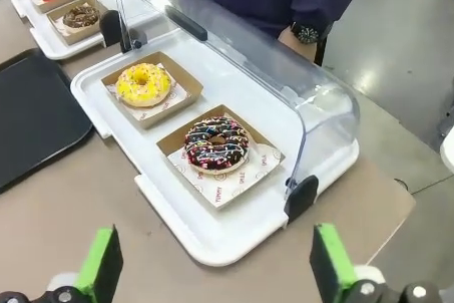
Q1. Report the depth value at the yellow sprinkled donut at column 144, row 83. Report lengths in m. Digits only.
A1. 0.644

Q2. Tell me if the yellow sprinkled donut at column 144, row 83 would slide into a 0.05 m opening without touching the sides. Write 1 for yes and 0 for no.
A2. 0

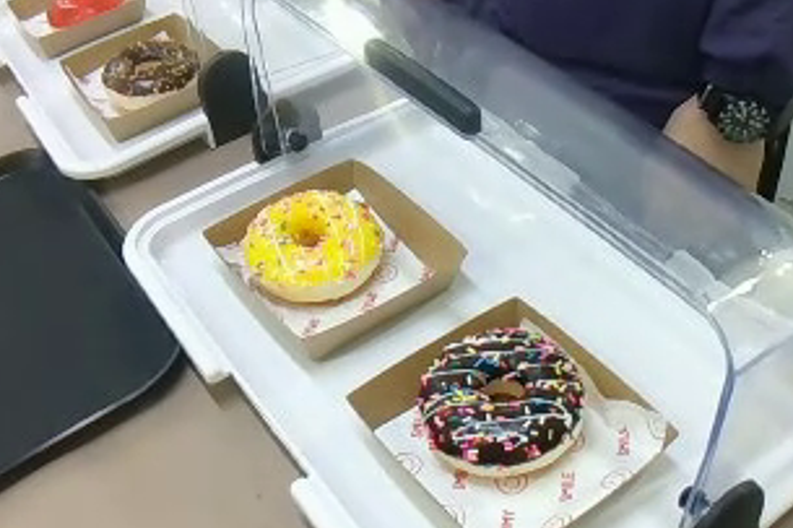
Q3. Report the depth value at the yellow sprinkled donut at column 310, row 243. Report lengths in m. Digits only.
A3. 0.636

